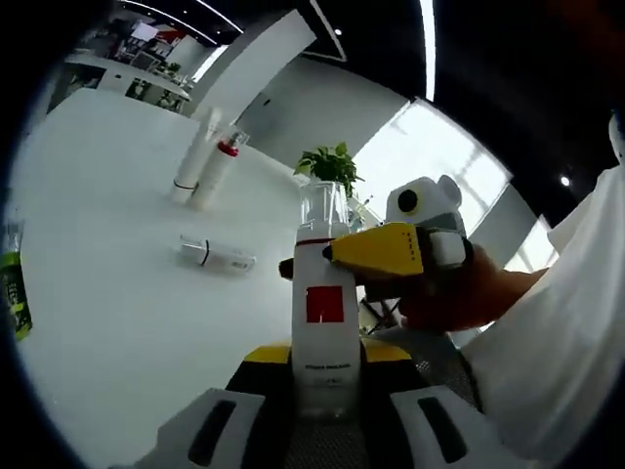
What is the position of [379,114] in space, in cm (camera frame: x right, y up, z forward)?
(78.7, 181.8, 235.8)

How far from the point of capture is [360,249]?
0.264ft

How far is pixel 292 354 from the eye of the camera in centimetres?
8.1

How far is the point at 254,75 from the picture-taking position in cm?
189.5

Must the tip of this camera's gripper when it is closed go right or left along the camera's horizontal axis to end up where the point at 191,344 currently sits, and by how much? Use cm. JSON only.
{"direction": "left", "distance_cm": 12.7}

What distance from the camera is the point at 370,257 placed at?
0.081m

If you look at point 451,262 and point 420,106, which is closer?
point 451,262

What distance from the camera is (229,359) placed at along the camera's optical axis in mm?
177

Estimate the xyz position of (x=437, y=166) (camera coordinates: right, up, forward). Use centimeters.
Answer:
(148.4, 102.6, 221.2)

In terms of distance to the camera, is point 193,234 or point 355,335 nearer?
point 355,335

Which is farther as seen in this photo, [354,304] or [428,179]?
[428,179]

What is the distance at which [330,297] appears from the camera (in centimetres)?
8.4

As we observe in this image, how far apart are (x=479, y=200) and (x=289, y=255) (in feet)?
8.889

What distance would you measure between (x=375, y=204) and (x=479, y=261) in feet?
8.172

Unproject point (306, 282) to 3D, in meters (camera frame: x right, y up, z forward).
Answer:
(-0.007, -0.015, 0.086)

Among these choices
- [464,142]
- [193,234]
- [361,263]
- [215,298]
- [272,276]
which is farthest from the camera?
[464,142]

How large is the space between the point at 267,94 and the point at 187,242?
373.6 cm

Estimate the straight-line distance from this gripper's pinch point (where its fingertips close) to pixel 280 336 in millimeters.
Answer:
156

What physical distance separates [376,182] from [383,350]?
8.642 feet

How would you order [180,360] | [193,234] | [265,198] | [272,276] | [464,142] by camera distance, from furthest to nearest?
1. [464,142]
2. [265,198]
3. [272,276]
4. [193,234]
5. [180,360]

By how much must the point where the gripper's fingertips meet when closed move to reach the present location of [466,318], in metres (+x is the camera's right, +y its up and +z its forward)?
(0.133, -0.014, 0.021)

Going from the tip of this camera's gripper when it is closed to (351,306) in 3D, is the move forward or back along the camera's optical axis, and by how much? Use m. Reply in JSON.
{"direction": "back", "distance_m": 0.041}

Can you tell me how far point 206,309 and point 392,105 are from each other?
313.7 cm

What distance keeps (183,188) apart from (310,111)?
3021 mm

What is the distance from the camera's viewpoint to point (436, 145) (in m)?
2.191

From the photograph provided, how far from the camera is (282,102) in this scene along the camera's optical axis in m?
2.710

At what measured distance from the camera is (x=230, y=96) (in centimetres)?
194.5
